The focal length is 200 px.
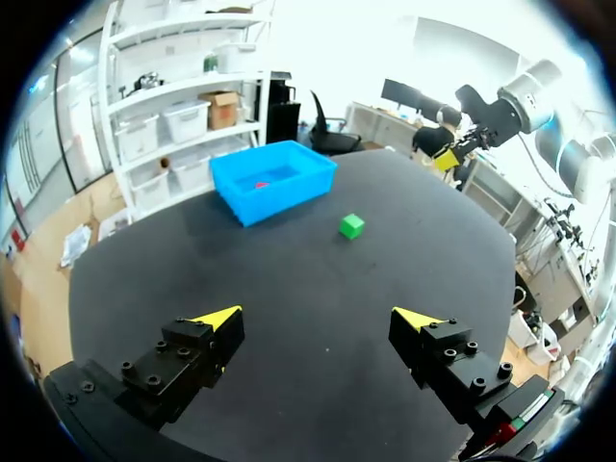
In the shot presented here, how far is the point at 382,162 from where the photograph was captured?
0.680 meters

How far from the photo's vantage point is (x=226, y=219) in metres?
0.354

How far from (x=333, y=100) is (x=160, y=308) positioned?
2718 millimetres

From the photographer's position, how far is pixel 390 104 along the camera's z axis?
2.557 metres

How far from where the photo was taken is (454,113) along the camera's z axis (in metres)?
1.160

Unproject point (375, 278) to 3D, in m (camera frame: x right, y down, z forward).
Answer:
(0.095, 0.069, 0.313)

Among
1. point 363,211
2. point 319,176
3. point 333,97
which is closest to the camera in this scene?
point 319,176

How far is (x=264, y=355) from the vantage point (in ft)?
0.672

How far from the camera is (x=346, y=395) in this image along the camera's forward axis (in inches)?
7.20

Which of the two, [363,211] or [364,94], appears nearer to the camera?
[363,211]

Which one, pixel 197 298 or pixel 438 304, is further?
pixel 438 304

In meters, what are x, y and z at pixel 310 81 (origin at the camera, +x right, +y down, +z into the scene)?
(-0.072, -1.750, 1.820)

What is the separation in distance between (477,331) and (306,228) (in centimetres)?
38.3

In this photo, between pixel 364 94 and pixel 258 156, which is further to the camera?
pixel 364 94

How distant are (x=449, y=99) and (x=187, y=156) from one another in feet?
10.638

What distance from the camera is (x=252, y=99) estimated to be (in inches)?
57.99

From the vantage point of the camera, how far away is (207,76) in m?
0.835

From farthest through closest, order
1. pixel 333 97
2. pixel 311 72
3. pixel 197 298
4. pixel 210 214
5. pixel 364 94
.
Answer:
pixel 364 94 → pixel 333 97 → pixel 311 72 → pixel 210 214 → pixel 197 298

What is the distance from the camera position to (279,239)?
34.0 cm

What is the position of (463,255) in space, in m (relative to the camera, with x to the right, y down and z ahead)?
(0.348, 0.047, 0.390)

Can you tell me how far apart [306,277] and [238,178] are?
297 millimetres

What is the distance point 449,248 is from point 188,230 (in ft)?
1.806

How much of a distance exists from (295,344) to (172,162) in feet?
5.069
